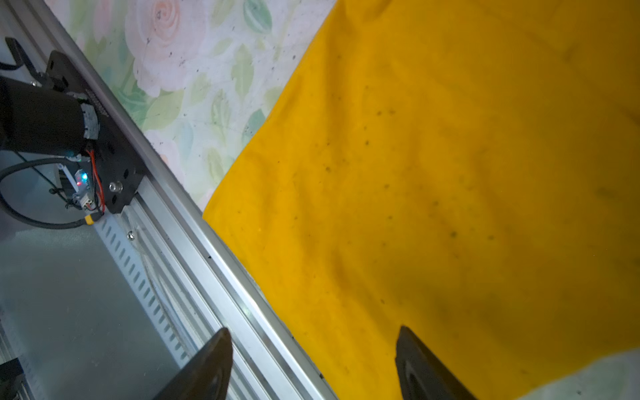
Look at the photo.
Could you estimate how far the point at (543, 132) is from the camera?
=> 10.7 cm
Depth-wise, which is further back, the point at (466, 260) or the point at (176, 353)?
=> the point at (176, 353)
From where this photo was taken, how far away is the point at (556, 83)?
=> 10.5 cm
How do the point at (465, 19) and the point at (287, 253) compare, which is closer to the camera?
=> the point at (465, 19)
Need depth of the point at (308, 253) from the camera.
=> 16.3 cm
